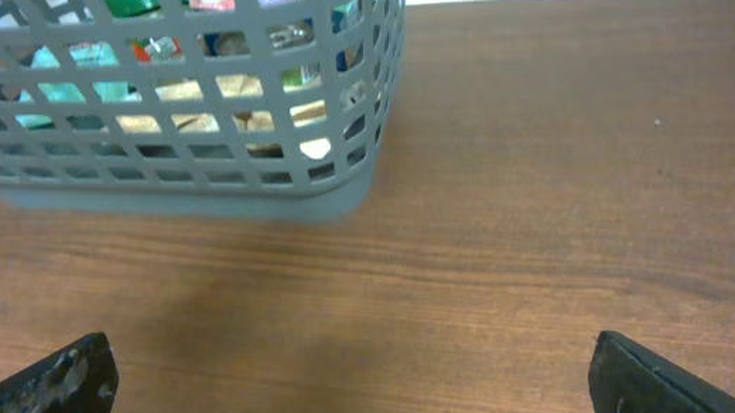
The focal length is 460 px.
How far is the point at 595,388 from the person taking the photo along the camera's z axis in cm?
9.5

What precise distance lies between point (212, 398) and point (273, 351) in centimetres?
3.8

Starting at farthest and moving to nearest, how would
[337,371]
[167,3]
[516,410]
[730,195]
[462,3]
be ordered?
[462,3] > [730,195] > [337,371] > [516,410] > [167,3]

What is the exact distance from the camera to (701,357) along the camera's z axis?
0.228m

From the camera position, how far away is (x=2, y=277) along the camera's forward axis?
32.3 cm

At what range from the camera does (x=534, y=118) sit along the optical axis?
376 mm

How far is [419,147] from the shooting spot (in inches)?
14.48

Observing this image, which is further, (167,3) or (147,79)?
(147,79)

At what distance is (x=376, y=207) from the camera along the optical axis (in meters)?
0.327

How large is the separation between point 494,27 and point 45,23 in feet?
1.393

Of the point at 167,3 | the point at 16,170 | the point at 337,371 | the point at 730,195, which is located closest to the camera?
the point at 167,3

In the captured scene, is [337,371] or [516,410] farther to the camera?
[337,371]

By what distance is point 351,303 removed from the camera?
0.897ft

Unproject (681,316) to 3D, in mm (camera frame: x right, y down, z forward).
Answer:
(164, 57, 244)

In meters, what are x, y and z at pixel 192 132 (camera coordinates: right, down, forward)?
(-0.099, -0.042, 0.257)

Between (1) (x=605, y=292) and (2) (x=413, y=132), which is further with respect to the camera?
(2) (x=413, y=132)

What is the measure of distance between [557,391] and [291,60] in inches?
7.97

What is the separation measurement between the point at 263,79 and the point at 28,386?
174 mm

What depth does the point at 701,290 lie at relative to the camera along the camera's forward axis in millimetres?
252

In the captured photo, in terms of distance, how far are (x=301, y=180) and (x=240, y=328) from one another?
0.309 ft

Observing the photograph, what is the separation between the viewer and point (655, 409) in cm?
7.7

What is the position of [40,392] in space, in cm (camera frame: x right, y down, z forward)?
(-5.2, 2.9, 7.2)

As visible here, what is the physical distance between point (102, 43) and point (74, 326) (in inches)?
7.08
